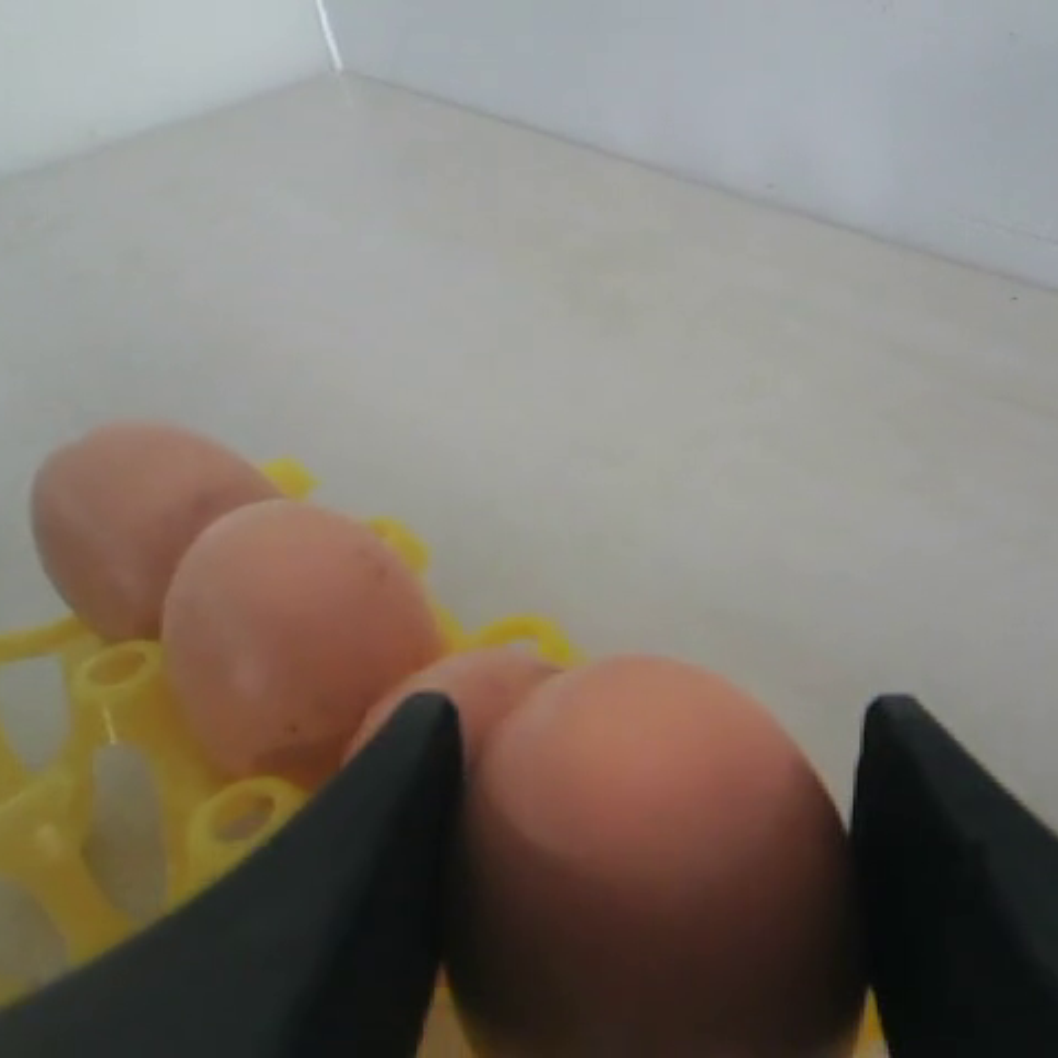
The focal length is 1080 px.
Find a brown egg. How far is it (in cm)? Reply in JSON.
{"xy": [653, 904], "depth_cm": 8.9}
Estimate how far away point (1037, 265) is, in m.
0.346
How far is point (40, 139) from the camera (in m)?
0.610
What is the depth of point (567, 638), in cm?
25.2
